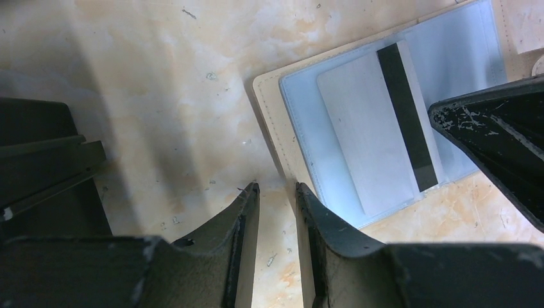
the spot at pixel 188,151 depth from viewpoint:
5.7 in
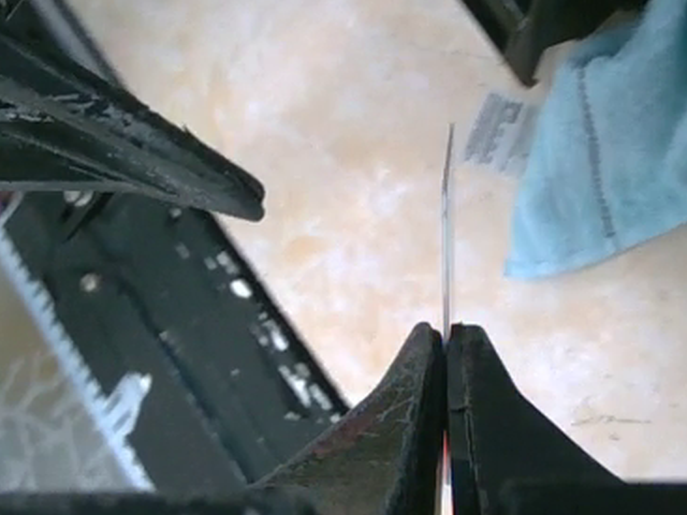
the spot at pixel 629,186 depth from viewpoint:
11.7 in
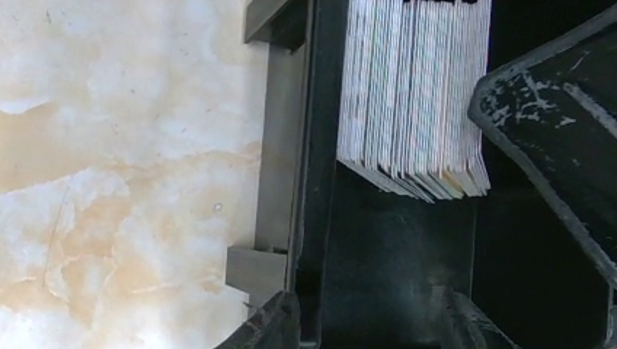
the spot at pixel 575,146 depth from viewpoint:
5.6 in
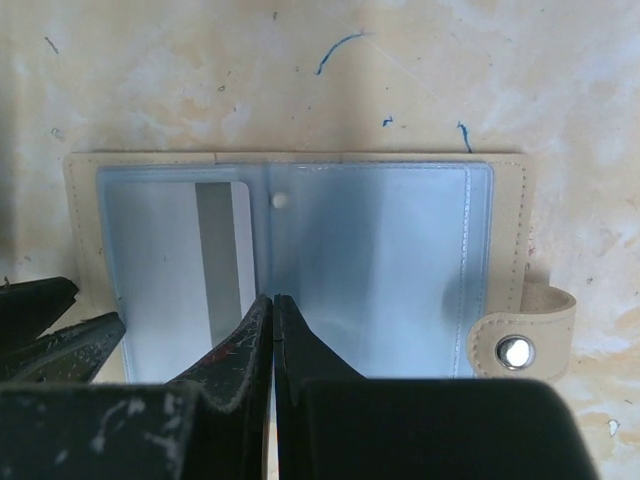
the spot at pixel 490,172 depth from viewpoint:
5.5 in
